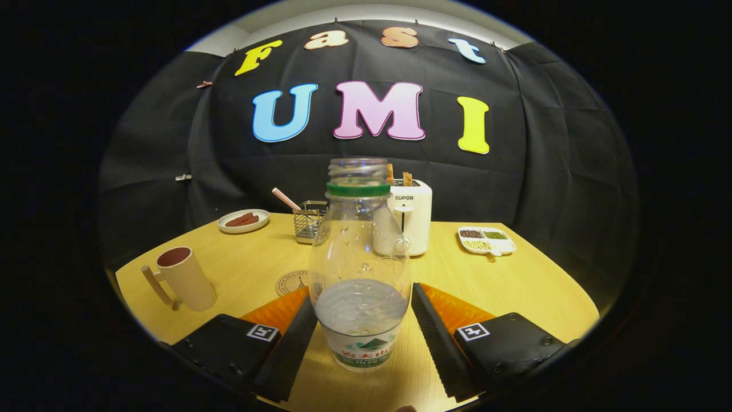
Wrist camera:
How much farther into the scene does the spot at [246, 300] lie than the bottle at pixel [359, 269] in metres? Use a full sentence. Behind the bottle at pixel [359, 269], at a greater camera distance, sits the spot at [246, 300], by 0.122 m.
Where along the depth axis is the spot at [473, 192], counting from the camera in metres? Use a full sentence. The photo places the spot at [473, 192] at a depth of 0.703 m.
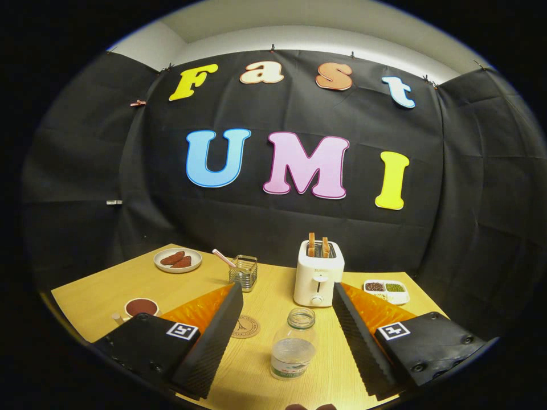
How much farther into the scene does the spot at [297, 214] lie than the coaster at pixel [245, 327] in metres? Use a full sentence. Behind the coaster at pixel [245, 327], at a greater camera distance, sits the spot at [297, 214], by 0.430 m.
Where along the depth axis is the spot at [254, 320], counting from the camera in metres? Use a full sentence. The photo places the spot at [254, 320] at a depth of 0.377 m.
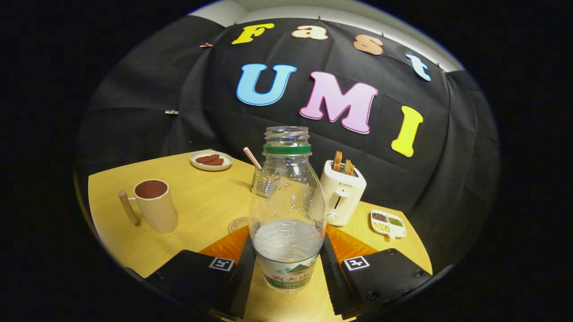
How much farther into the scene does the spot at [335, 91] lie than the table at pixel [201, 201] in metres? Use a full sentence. Behind the table at pixel [201, 201], at a greater camera distance, sits the spot at [335, 91], by 0.257 m.
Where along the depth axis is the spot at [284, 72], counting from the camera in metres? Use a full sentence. The photo places the spot at [284, 72] at a depth of 0.632 m.
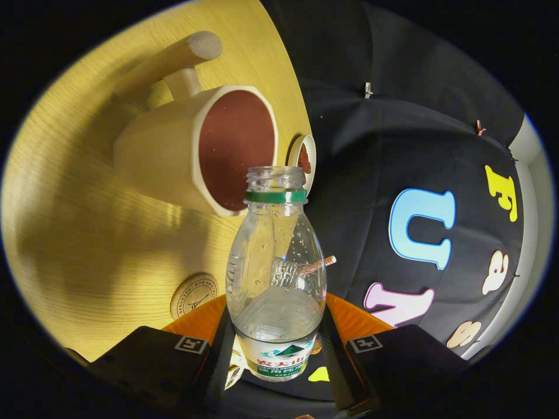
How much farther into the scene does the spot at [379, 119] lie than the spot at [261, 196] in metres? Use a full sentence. Behind the spot at [261, 196], at a greater camera distance, sits the spot at [379, 119], by 0.639 m.
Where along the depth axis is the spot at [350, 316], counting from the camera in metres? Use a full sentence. The photo places the spot at [350, 316] at a depth of 0.094 m.
